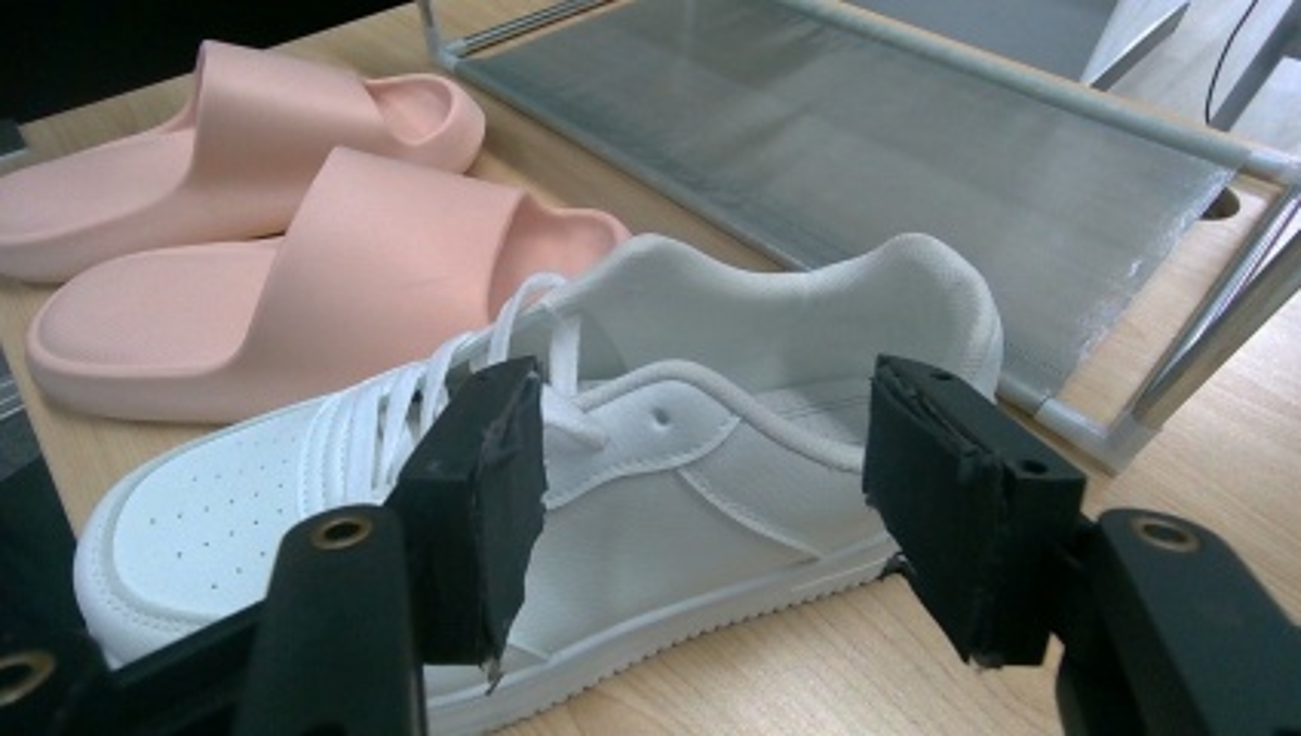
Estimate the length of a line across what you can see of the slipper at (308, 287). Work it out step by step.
Physical size ≈ 20.5 cm
Opposite edges: (67, 403), (513, 190)
Apparent size = √((513 − 67)² + (403 − 190)²) = 494 px
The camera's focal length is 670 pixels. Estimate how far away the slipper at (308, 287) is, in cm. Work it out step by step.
Depth = focal length × physical size / apparent size = 670 × 20.5 / 494 = 27.8 cm
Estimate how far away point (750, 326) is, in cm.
21.8
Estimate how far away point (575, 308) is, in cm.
18.6
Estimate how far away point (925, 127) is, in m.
0.411
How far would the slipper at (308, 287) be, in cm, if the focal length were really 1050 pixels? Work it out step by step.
Depth = focal length × physical size / apparent size = 1050 × 20.5 / 494 = 43.6 cm
